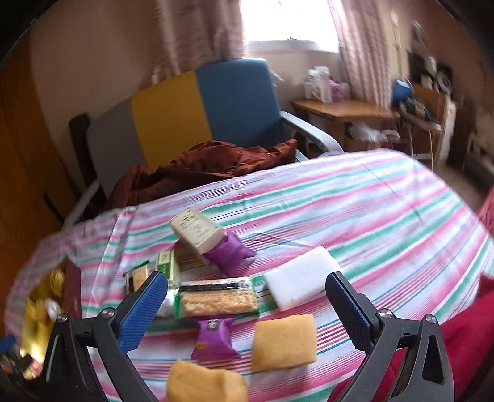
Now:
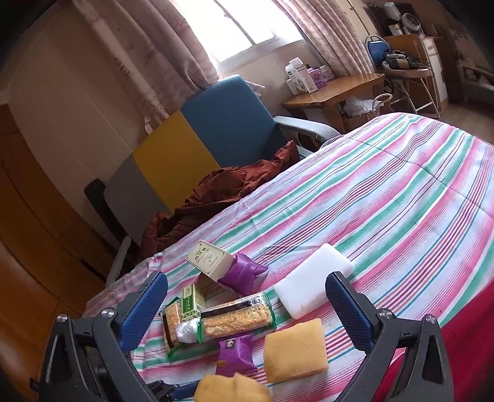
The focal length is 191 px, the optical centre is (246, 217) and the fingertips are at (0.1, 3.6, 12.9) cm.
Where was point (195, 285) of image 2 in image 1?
[173, 253]
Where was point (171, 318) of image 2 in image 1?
[139, 283]
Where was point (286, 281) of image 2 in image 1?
[279, 272]
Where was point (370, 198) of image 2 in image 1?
[364, 219]
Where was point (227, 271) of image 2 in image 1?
[215, 247]
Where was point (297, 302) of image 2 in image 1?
[287, 294]
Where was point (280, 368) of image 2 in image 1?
[270, 357]
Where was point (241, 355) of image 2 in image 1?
[225, 339]
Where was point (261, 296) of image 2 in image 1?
[248, 280]
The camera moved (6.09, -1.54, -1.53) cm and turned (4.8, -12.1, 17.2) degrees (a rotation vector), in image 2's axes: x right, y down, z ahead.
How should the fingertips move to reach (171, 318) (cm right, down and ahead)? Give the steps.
Same point in image 1: (139, 283)
Lens distortion: large, but it has little effect on this depth
Corrected for the turn = (139, 283) rotated by (-4.8, 12.1, -17.2) degrees = (208, 317)
Shift in x = 208 - 171 = 37 px
Pixels from centre = 208 - 246 = -38 px
Depth = (focal length * move right - pixels from centre * move ahead) / shift = (191 * 6.09 - (-38) * (-1.53)) / 37 = (1163.19 - 58.14) / 37 = 1105.05 / 37 = 29.9 cm
Right of the camera: about -13.9 cm
Down from the camera: about 18.8 cm
Offset = (right, down, depth) - fingertips = (-13.9, 18.8, 29.9) - (0.1, 3.6, 12.9) = (-14.0, 15.2, 17.0) cm
Between the fingers? no
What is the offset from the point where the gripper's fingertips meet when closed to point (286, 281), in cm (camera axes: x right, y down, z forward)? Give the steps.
Same point in image 1: (279, 272)
Lens distortion: small
Corrected for the turn = (279, 272) rotated by (-4.8, 12.1, -17.2) degrees = (343, 274)
Shift in x = 343 - 286 = 57 px
Pixels from centre = 343 - 246 = 97 px
Depth = (focal length * move right - pixels from centre * move ahead) / shift = (191 * 6.09 - 97 * (-1.53)) / 57 = (1163.19 - (-148.41)) / 57 = 1311.6 / 57 = 23.0 cm
Right of the camera: about 5.2 cm
Down from the camera: about 8.3 cm
Offset = (right, down, depth) - fingertips = (5.2, 8.3, 23.0) - (0.1, 3.6, 12.9) = (5.1, 4.7, 10.1) cm
Between the fingers? no
